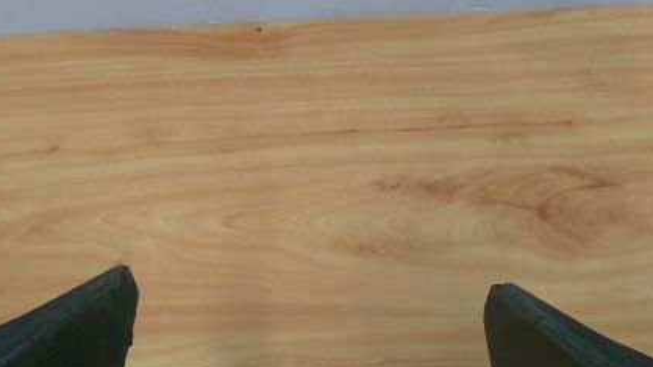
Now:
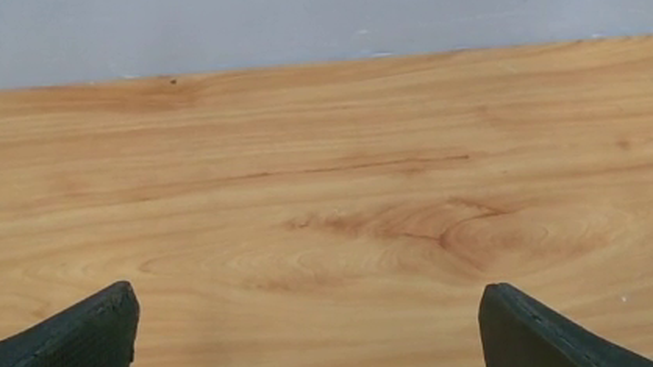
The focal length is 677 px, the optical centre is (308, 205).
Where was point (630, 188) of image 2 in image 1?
out of view
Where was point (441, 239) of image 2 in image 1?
[541, 210]
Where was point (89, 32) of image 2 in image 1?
out of view
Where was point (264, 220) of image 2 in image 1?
[353, 180]
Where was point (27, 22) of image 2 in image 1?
out of view
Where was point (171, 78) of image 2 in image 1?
[256, 25]
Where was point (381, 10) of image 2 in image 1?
out of view
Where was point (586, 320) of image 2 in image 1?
out of view
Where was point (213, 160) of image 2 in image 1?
[299, 113]
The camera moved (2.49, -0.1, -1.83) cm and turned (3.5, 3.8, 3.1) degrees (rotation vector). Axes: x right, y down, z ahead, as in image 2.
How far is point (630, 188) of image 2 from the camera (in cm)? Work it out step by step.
Same point in image 1: out of view, so can't triangulate
Estimated depth: about 40.7 cm
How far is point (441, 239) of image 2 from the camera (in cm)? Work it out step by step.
Same point in image 1: (541, 210)
Lens distortion: small
Without the rotation = (541, 210) rotated by (-3.5, -3.8, -3.1) degrees = (493, 240)
Shift in x = 493 - 441 = 52 px
Pixels from centre = 493 - 308 = 185 px
Depth = (focal length * move right - pixels from centre * move ahead) / shift = (677 * 2.49 - 185 * (-1.83)) / 52 = (1685.73 - (-338.55)) / 52 = 2024.28 / 52 = 38.9 cm
